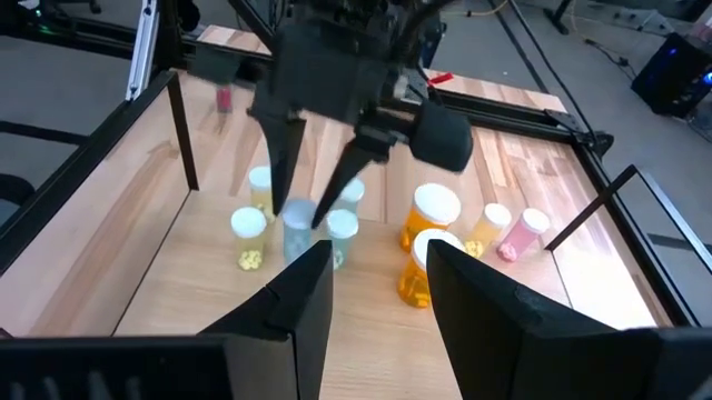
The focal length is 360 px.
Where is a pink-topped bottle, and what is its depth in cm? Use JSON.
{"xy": [532, 223], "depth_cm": 34.6}
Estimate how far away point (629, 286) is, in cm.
45.0
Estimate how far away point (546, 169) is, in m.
0.593
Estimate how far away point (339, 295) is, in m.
0.325
